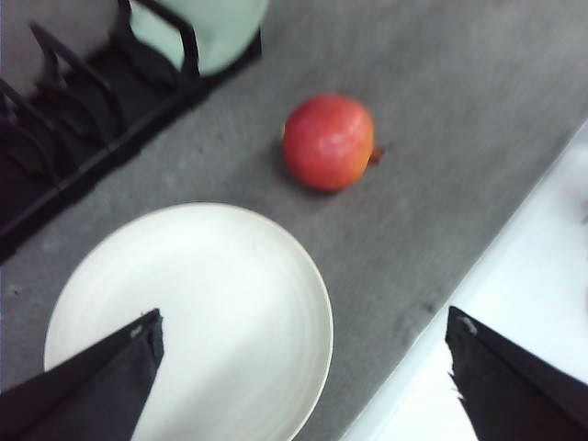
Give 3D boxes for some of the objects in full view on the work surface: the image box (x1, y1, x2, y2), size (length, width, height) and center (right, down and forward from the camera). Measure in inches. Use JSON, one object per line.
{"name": "red pomegranate", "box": [282, 92, 382, 191], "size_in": [2.9, 2.8, 2.8], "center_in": [1.1, -2.4, 14.5]}

